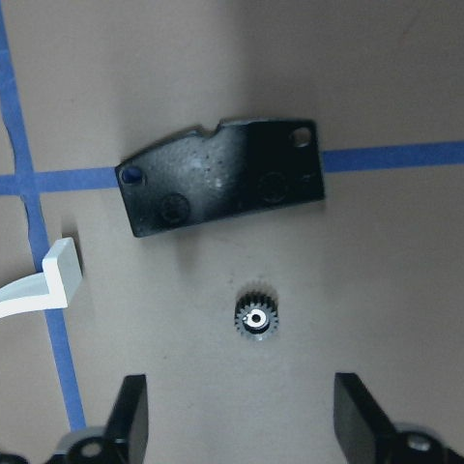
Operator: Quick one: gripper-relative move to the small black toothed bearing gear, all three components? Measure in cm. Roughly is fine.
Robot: 1 cm to the right / 1 cm up / 6 cm forward
